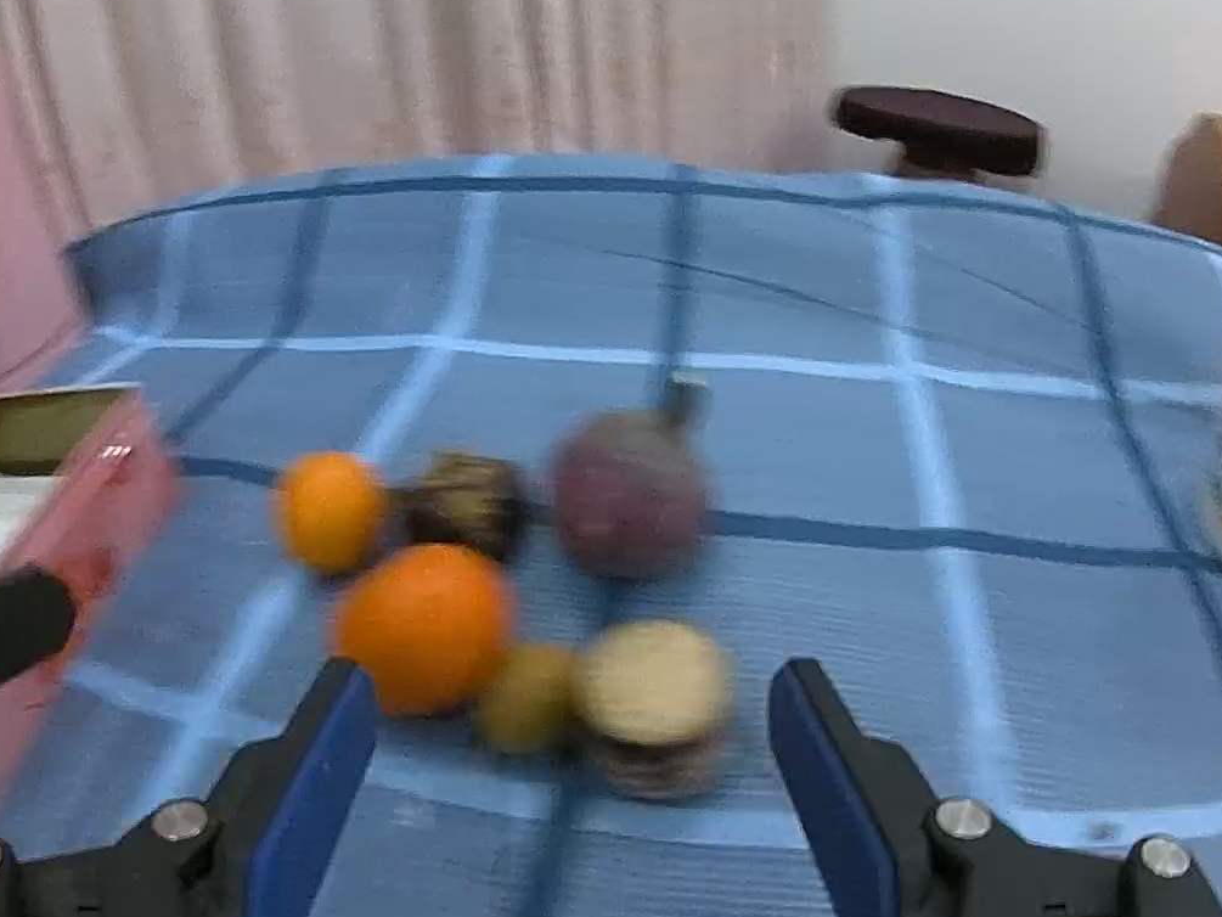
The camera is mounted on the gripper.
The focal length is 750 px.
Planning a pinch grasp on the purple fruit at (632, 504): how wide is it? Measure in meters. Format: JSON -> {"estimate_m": 0.042}
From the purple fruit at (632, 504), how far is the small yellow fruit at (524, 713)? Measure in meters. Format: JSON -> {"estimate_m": 0.063}
